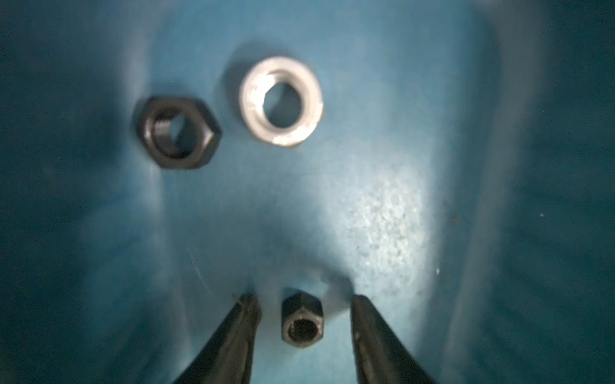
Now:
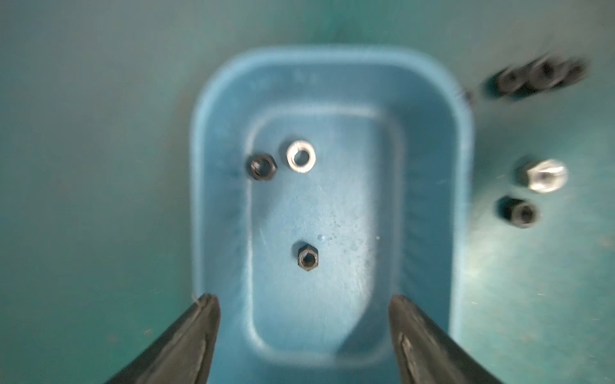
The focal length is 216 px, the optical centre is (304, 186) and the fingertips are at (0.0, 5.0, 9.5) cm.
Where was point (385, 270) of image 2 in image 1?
[444, 323]
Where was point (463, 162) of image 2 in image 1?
out of view
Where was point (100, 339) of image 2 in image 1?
out of view
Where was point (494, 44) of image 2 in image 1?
out of view
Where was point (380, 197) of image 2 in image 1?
[453, 195]
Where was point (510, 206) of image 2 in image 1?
out of view
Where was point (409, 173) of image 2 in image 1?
[541, 144]
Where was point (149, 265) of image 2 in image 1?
out of view
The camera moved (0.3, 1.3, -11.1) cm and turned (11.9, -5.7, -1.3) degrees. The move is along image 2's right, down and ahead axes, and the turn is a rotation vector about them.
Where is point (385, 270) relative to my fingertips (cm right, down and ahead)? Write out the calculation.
Same point in image 1: (444, 323)
Lens distortion: small
Corrected for the turn = (444, 323) rotated by (-11.9, 5.7, 1.3) degrees = (504, 418)
Parallax in y = 418 - 270 = 148 px
Pixels from centre = 418 - 186 = 232 px
Depth = (focal length · move down - pixels from centre · move ahead) / parallax = (216 · 1.3 - 232 · (-11.1)) / 148 = (280.8 - (-2575.2)) / 148 = 2856 / 148 = 19.3 cm
Right of the camera ≈ 7.3 cm
Down from the camera ≈ 7.1 cm
From the fingertips = (right, down, depth) - fingertips = (7.3, 7.1, 19.3) - (0.0, 5.0, 9.5) = (7.3, 2.1, 9.8) cm
If I closed now, would that point be between the fingertips? no
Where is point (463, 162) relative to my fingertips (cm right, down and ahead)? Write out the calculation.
Same point in image 1: out of view, so can't triangulate
Depth by eye ≈ 12.6 cm
Right of the camera = (x - centre x) · depth / focal length = (463 - 304) · 12.6 / 216 = 9.3 cm
Down from the camera = (y - centre y) · depth / focal length = (162 - 186) · 12.6 / 216 = -1.4 cm
From the fingertips = (right, down, depth) - fingertips = (9.3, -1.4, 12.6) - (0.0, 5.0, 9.5) = (9.3, -6.4, 3.1) cm
If I closed now, would that point be between the fingertips? no
